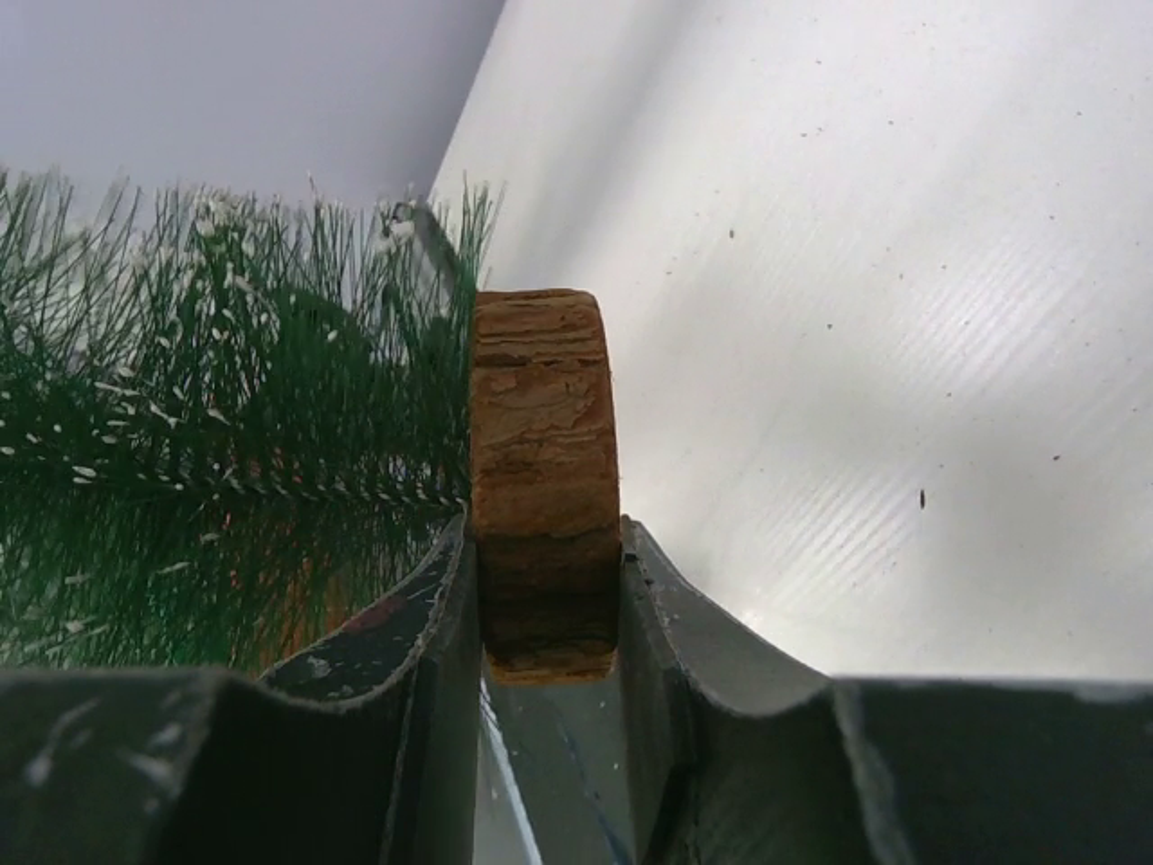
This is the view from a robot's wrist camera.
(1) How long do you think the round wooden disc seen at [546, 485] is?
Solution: 0.076 meters
